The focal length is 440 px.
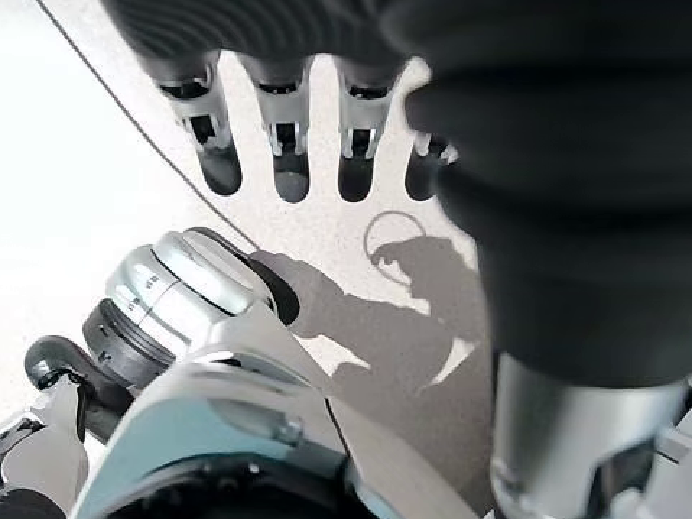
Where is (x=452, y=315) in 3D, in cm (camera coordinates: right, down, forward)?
(17.6, 9.6, 74.3)

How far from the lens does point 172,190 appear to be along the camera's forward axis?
601mm

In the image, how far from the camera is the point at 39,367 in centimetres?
51.0

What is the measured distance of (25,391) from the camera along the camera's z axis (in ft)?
1.804

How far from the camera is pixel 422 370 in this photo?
2.416 ft

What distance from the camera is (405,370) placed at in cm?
73.0

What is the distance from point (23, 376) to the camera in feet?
1.804

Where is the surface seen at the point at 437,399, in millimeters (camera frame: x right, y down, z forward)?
(155, 240, 741)

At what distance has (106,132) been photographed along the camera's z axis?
587mm

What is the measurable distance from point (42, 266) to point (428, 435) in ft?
2.091

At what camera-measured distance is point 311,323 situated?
0.696 m

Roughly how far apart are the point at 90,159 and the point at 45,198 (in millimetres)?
76

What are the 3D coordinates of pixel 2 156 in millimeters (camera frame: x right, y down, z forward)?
(-432, -127, 556)

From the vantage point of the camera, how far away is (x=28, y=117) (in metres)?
0.564

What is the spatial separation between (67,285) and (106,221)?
0.323 ft

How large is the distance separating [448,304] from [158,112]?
0.515 metres

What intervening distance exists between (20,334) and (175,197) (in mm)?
270

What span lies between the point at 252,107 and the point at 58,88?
248 mm
